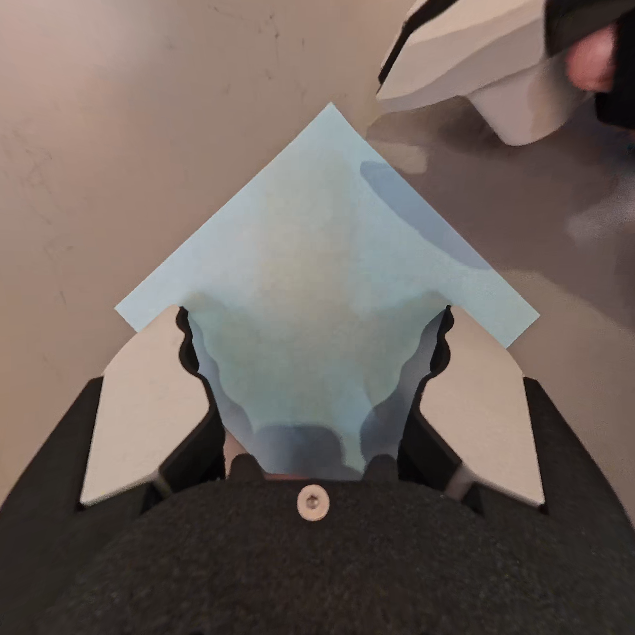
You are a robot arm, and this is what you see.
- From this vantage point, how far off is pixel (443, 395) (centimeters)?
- approximately 7.4 centimeters
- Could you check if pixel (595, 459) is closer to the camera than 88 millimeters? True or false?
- false
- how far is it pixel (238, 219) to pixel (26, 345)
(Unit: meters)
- approximately 0.124 meters
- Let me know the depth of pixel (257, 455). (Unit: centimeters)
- approximately 13.3 centimeters
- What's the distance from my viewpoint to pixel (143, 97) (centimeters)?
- approximately 14.1 centimeters
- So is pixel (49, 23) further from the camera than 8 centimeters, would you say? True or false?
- true
